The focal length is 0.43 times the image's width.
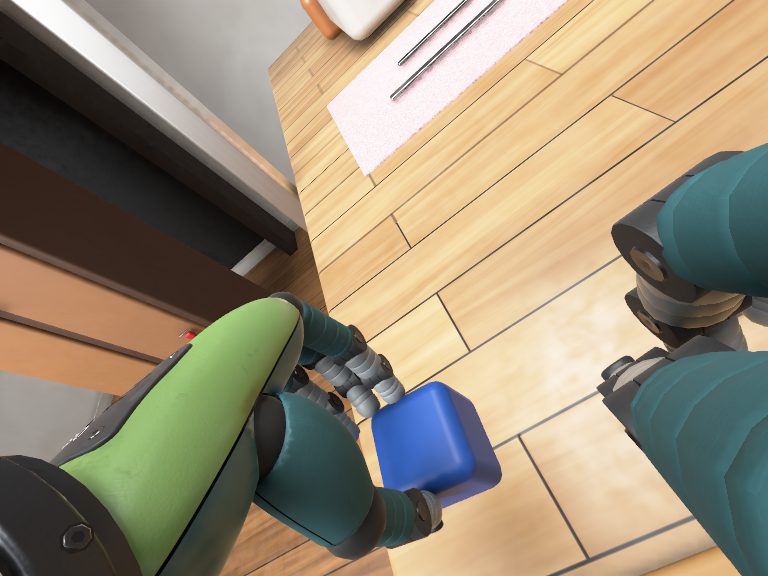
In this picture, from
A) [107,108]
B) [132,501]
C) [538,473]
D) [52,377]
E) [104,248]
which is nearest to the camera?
[132,501]

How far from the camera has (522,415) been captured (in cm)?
30.6

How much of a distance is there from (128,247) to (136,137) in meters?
0.74

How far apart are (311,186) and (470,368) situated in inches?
21.74

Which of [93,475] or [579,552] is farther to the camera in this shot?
[579,552]

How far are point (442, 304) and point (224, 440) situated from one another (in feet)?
1.15

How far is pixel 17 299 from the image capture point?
44.28 inches

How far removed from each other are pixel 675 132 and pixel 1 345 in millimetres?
1892

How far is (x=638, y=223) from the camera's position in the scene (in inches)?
1.99

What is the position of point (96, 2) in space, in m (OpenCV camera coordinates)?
(-1.270, -1.261, 1.531)

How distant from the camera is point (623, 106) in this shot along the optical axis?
0.39 meters

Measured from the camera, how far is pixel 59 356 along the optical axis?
132.8 cm

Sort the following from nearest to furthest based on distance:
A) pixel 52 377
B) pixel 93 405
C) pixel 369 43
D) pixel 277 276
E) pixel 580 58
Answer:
1. pixel 580 58
2. pixel 369 43
3. pixel 52 377
4. pixel 277 276
5. pixel 93 405

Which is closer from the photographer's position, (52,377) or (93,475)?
(93,475)

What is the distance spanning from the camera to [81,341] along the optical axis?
1.33 meters

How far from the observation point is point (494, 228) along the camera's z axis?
41.7 centimetres

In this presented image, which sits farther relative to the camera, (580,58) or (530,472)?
(580,58)

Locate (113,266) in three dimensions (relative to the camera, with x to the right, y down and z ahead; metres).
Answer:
(-0.966, -0.077, 1.238)

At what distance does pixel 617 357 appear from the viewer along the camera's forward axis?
285 millimetres

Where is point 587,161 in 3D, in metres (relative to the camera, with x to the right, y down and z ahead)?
(0.226, -0.141, 0.385)

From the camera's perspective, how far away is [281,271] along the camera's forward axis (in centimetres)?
245.7

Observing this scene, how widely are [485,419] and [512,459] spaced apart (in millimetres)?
39

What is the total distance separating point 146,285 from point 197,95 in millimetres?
1179
